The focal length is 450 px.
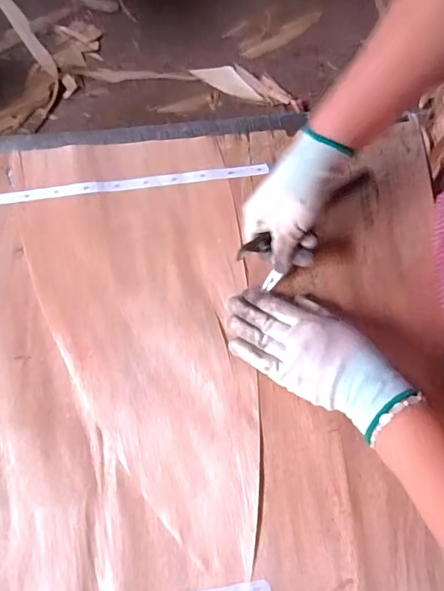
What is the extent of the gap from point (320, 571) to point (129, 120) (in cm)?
149.6

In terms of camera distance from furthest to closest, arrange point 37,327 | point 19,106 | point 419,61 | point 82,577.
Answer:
point 19,106
point 37,327
point 82,577
point 419,61

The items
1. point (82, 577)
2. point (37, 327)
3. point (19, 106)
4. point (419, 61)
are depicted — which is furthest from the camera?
point (19, 106)

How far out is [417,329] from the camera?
50.4 cm

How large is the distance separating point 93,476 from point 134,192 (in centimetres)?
30.6

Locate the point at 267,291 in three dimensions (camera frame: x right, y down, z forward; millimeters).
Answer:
(49, -4, 484)

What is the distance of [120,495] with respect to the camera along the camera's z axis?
0.427 m

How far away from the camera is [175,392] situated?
44.9 centimetres

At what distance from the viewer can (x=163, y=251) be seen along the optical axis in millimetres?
499

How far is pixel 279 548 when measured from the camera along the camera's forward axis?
421mm

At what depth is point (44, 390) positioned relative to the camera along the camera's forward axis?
45.3 cm

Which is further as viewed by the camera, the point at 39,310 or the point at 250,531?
the point at 39,310

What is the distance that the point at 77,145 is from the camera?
53.3cm

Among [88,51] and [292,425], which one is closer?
[292,425]

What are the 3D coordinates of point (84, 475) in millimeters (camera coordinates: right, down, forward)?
(-129, 170, 430)

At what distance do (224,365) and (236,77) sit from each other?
1415mm

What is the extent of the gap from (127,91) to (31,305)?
4.278ft

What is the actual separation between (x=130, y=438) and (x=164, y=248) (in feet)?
0.663

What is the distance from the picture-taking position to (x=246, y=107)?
156.6 centimetres

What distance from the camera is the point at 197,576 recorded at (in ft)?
1.343

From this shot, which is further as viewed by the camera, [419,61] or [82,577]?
[82,577]

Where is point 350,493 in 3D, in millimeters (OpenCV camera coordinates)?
(127, 194, 439)

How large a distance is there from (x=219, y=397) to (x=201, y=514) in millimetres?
108
